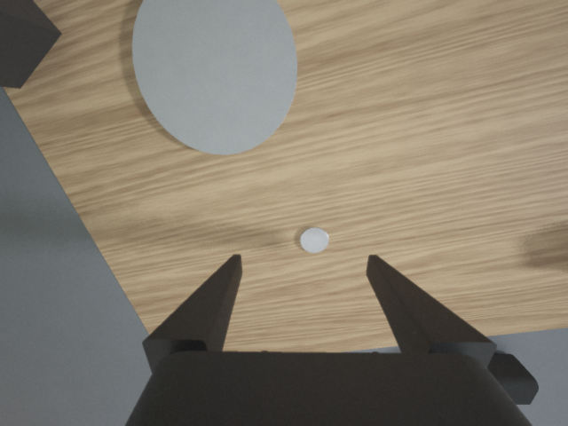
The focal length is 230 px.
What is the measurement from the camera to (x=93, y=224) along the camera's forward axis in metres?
0.164

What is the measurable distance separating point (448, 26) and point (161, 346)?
184 mm

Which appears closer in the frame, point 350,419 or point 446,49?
point 350,419

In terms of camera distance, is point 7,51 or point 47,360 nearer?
point 7,51

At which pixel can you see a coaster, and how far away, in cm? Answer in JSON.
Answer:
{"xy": [216, 70], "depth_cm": 12.1}

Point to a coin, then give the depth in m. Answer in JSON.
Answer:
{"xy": [314, 240], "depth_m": 0.157}

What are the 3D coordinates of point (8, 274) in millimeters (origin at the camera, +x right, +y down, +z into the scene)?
(-220, 49, 186)

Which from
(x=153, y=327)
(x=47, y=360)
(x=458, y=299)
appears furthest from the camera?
(x=47, y=360)

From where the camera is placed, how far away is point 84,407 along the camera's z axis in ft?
0.824

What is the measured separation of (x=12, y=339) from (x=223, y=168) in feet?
0.876

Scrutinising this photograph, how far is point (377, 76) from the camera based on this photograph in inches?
4.79

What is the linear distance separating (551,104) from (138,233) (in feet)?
0.846

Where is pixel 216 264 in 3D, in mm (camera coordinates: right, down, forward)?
(-49, 38, 171)

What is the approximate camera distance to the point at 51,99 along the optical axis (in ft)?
0.440

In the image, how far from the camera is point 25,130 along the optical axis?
142 mm

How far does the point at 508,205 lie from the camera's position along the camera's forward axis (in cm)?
14.4

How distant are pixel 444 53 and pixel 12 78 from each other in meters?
0.225

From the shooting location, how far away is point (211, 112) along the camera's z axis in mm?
128

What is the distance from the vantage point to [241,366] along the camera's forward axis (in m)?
0.065
